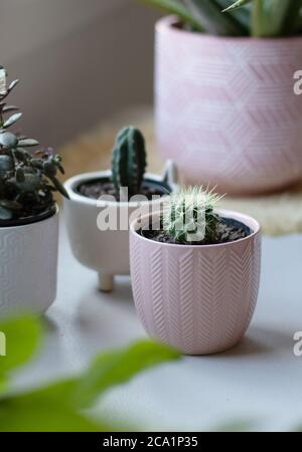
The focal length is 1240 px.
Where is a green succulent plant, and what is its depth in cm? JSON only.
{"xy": [129, 161], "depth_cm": 88.6}
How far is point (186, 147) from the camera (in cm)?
108.9
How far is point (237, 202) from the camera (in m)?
1.088
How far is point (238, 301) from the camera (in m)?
0.786
